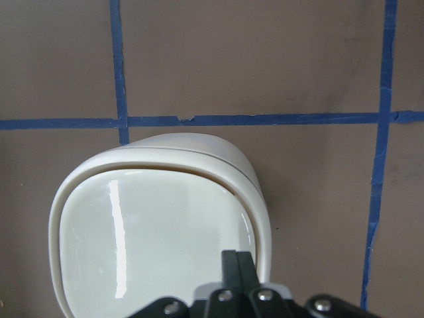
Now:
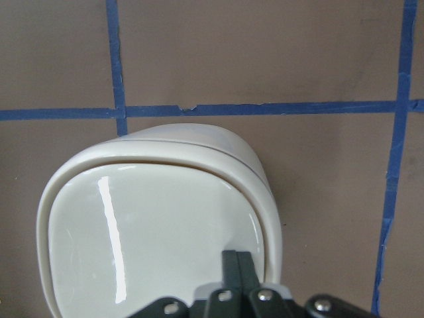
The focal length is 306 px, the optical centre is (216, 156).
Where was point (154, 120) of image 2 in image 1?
[154, 129]
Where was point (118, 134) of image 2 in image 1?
[120, 142]
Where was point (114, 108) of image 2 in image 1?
[117, 118]
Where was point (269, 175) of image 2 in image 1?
[262, 182]
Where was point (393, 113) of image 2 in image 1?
[376, 124]
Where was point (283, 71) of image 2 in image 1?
[274, 85]
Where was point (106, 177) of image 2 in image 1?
[115, 181]
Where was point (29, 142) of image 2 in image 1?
[35, 150]
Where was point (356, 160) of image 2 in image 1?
[342, 168]
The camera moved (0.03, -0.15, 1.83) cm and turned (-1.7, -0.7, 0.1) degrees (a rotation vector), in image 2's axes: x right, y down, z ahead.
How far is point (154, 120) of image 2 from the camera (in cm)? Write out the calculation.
In image 1: (154, 129)
Lens distortion: small
Without the rotation = (154, 129) rotated by (1.7, 0.7, -0.1) degrees = (158, 120)
Disparity in x = 158 - 154 = 4 px, too small to triangulate
Depth ≈ 27.6 cm
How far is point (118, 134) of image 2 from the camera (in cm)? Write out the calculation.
In image 1: (120, 142)
Lens distortion: small
Without the rotation = (120, 142) rotated by (1.7, 0.7, -0.1) degrees = (124, 133)
Disparity in x = 124 - 118 = 6 px, too small to triangulate
Depth ≈ 28.1 cm
